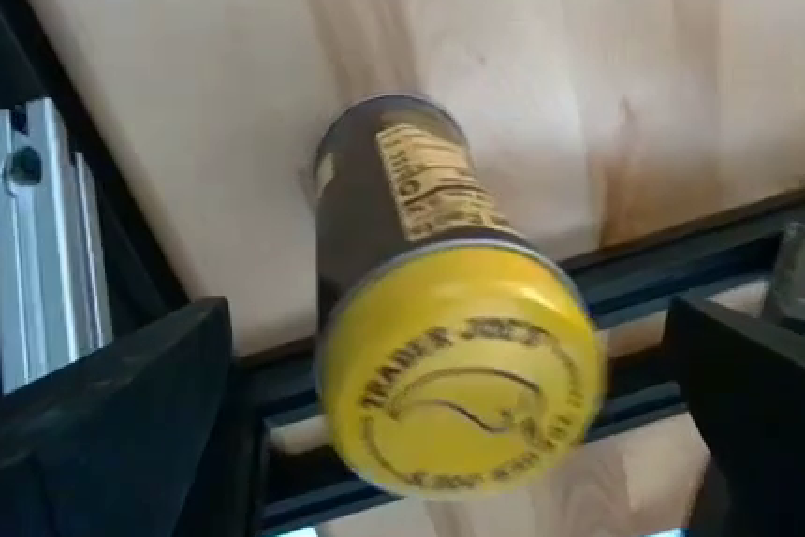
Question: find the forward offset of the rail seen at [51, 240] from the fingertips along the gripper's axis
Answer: 5.1 centimetres

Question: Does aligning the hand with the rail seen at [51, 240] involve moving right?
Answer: No

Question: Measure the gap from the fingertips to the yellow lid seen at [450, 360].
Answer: 1.6 centimetres

